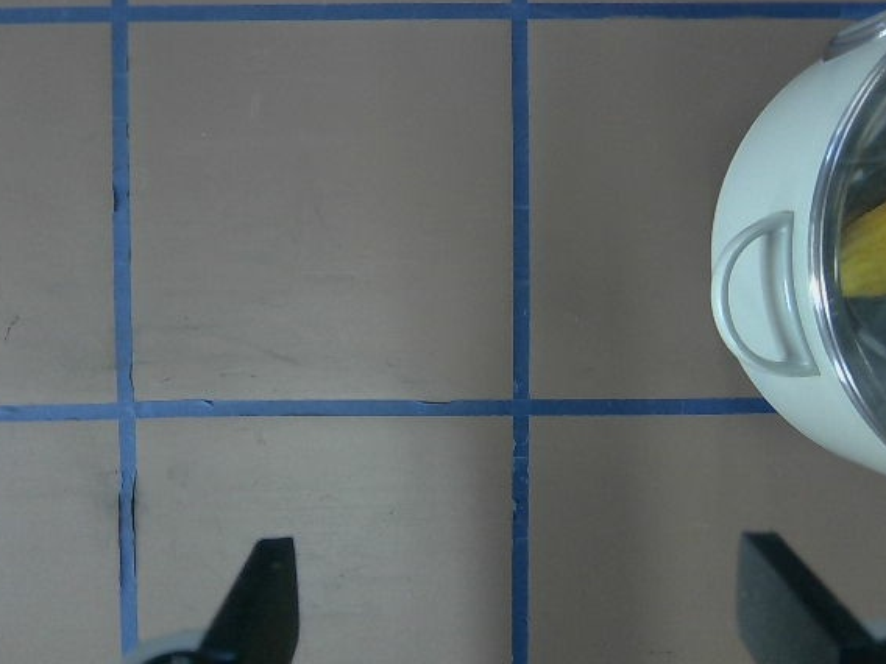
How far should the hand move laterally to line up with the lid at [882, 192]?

right by 21.2 cm

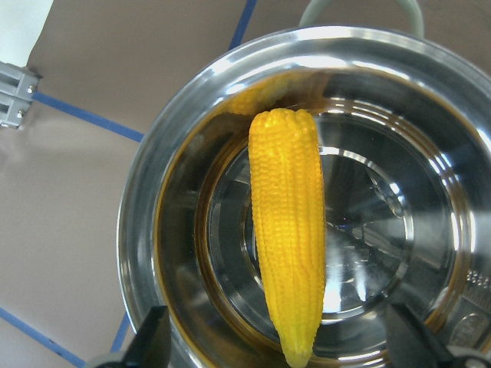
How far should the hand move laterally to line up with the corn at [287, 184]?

right by 1.4 cm

